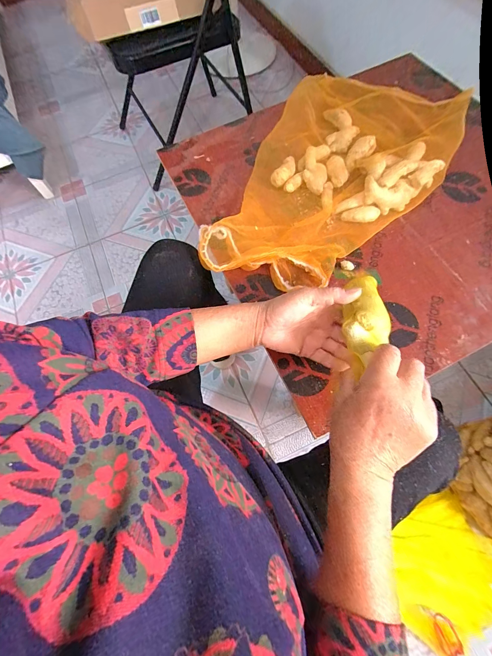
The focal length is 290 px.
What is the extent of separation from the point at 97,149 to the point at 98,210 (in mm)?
420

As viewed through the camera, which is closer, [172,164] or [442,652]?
[172,164]

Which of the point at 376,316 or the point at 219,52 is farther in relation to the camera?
the point at 219,52

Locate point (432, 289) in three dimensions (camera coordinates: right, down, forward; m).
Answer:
(0.284, -0.058, 0.449)

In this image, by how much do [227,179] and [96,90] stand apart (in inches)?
64.68

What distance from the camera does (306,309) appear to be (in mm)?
336

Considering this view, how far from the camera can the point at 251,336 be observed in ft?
1.147

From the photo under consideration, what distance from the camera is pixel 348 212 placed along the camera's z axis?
497mm

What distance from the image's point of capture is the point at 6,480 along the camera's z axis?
143mm

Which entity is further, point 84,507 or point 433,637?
point 433,637

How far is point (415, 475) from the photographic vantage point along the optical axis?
0.357m

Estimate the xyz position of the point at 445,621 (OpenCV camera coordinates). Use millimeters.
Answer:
(448, 658, 660)

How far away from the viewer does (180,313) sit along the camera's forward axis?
34.1 centimetres

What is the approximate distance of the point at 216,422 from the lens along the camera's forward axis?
391mm

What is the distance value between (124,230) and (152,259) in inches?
30.79

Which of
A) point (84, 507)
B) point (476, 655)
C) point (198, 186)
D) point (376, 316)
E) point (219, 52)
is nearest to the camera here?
point (84, 507)

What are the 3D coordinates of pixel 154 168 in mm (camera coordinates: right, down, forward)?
(-380, -662, 1223)

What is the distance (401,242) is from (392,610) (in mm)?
468

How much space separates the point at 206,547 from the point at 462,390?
3.145 ft

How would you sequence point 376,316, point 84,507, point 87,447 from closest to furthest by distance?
point 84,507 → point 87,447 → point 376,316

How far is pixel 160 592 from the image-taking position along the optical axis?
5.95 inches

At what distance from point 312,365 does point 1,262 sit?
48.47 inches

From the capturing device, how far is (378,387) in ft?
0.830
